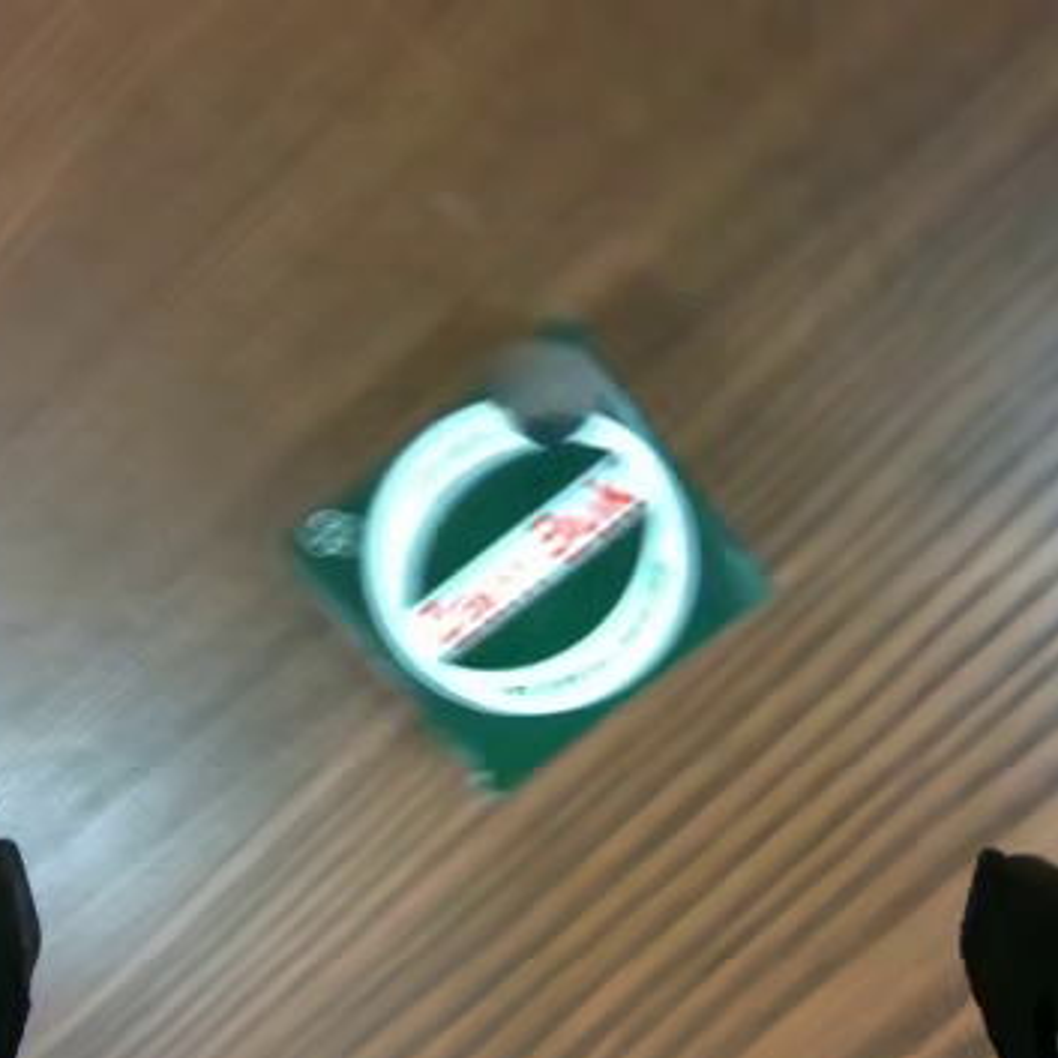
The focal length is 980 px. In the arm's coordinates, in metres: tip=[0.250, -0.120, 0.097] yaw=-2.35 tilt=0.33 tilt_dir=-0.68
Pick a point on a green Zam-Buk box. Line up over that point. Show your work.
Green Zam-Buk box: pixel (529, 567)
Going straight down, the gripper lands at: (540, 686)
Offset right in the picture ≈ -0.003 m
Offset up in the picture ≈ 0.021 m
Picture right, in the arm's axes = (cos(yaw), sin(yaw)) = (cos(-2.35), sin(-2.35)) = (-0.703, -0.711)
Picture up, in the arm's axes = (-sin(yaw), cos(yaw)) = (0.711, -0.703)
Move = offset right * picture right + offset up * picture up = -0.003 * (-0.703, -0.711) + 0.021 * (0.711, -0.703) = (0.017, -0.013) m
Goal = tip + move = (0.250, -0.120) + (0.017, -0.013) = (0.267, -0.133) m
Distance to move = sqrt(0.017^2 + (-0.013)^2) = 0.021 m
Lined up to begin with (within 0.02 m)? 0.021 >= 0.02, so no
